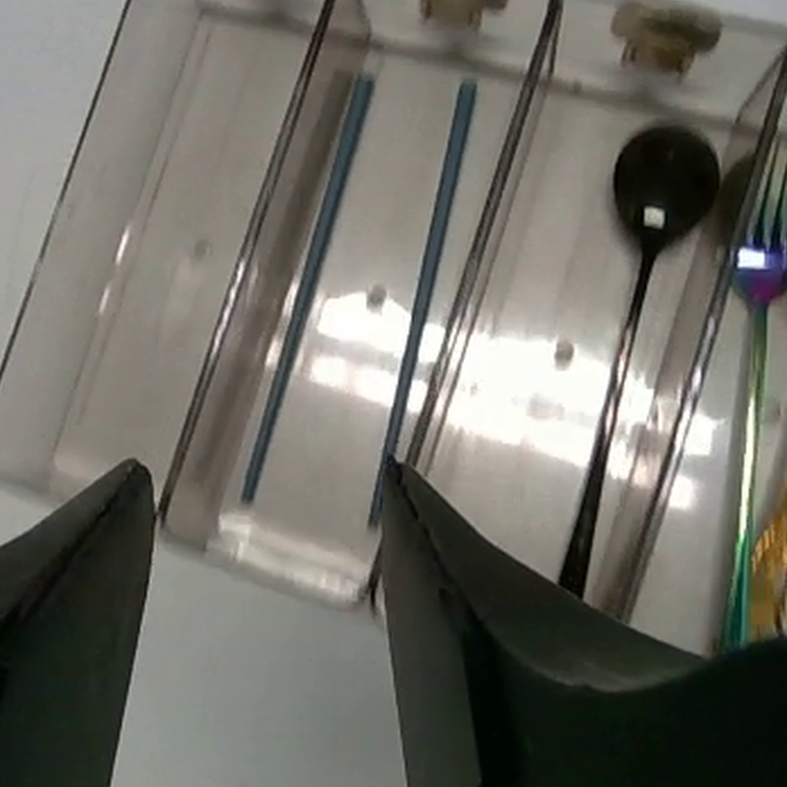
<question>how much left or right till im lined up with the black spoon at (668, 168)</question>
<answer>right by 14.6 centimeters</answer>
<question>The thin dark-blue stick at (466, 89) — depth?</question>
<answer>roughly 37.0 centimeters</answer>
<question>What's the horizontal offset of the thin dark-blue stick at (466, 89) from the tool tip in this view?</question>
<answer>right by 7.3 centimeters</answer>
